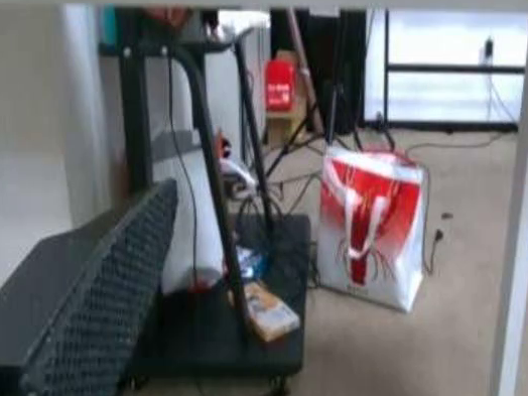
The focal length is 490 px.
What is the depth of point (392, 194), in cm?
133.3
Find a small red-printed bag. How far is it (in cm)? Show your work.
Position in the image: (373, 226)
Opposite edges: (317, 225), (423, 233)
Size in the image = √((423 - 317)² + (233 - 225)²) = 106 px
True size ≈ 30.8 cm
Distance = focal length × true size / size in the image = 490 × 30.8 / 106 = 142.4 cm
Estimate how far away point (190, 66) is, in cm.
97.7
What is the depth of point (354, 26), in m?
2.794
